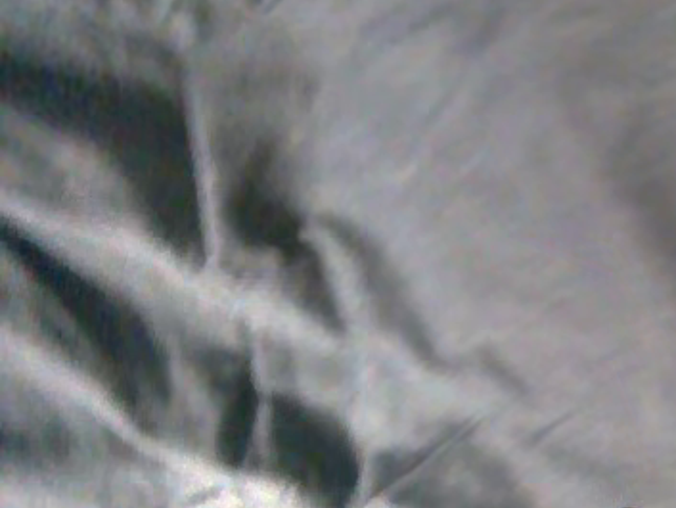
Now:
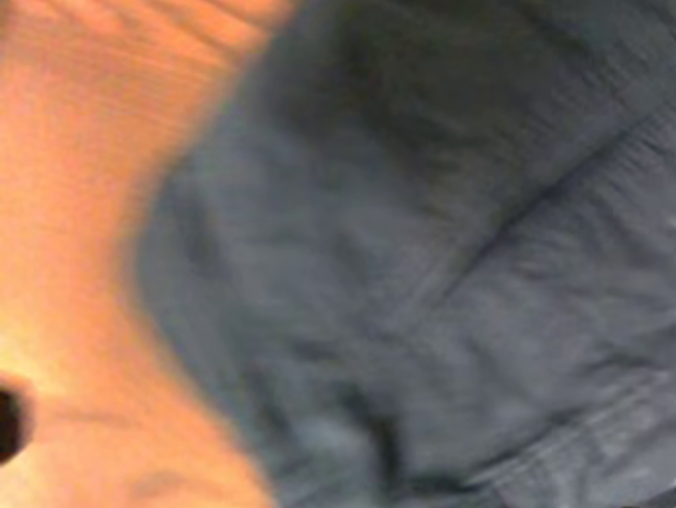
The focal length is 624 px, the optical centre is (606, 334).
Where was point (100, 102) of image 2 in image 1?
out of view
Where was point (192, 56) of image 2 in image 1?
out of view
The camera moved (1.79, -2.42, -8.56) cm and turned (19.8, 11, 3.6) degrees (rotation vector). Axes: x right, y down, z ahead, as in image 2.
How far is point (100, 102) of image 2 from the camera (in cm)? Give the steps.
Match in image 1: out of view, so can't triangulate
Depth ≈ 30.4 cm
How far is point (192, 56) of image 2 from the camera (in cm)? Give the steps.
Match in image 1: out of view, so can't triangulate
Depth ≈ 27.8 cm
